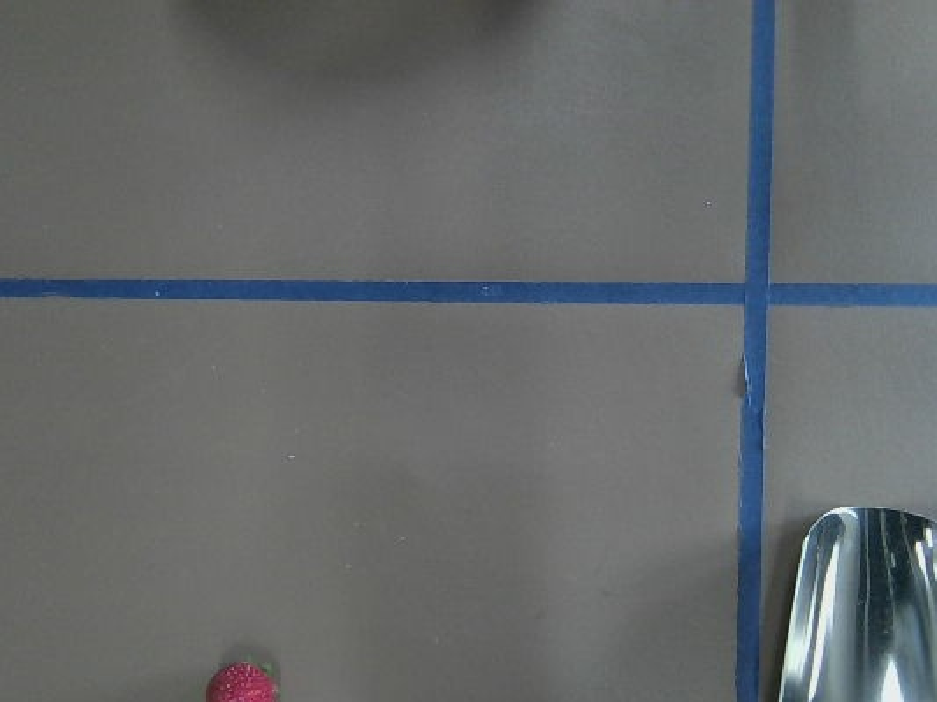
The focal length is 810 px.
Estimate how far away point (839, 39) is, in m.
0.370
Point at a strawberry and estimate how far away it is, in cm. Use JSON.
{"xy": [243, 690], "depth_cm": 37.1}
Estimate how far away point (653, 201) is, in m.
0.378
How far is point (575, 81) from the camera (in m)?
0.385
